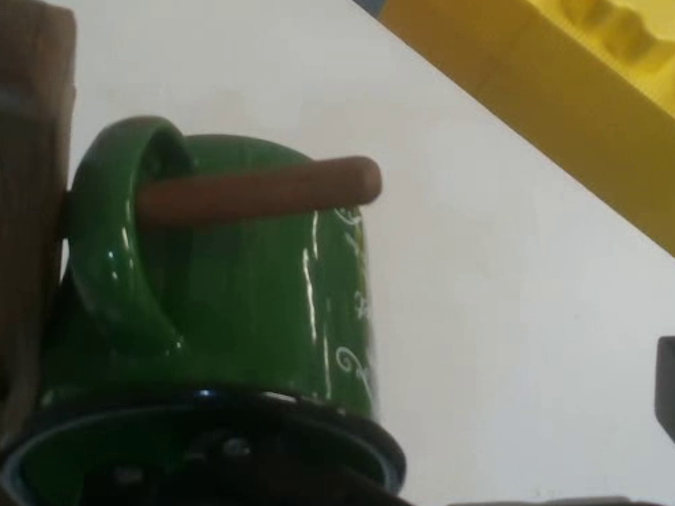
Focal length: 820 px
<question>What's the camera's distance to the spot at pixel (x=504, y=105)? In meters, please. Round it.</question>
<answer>Approx. 0.97m.</answer>
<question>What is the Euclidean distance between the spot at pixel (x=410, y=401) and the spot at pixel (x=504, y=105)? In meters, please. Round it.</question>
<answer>Approx. 0.57m.</answer>
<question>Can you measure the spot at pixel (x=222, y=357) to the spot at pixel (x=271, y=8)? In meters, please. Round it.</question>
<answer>Approx. 0.47m.</answer>
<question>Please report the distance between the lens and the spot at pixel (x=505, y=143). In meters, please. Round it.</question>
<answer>Approx. 0.60m.</answer>
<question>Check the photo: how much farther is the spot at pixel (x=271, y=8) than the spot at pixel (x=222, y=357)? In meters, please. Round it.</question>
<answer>Approx. 0.43m.</answer>
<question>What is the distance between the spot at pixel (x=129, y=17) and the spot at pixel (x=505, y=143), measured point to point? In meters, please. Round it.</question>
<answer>Approx. 0.28m.</answer>
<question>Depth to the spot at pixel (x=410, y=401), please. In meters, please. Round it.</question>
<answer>Approx. 0.48m.</answer>
